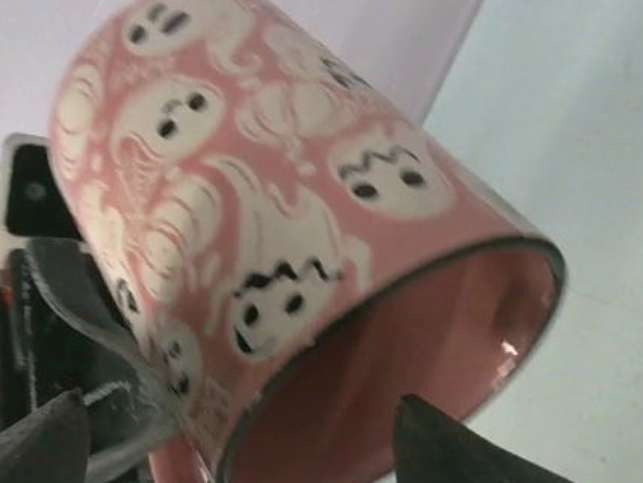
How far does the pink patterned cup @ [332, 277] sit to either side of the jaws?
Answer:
16 mm right
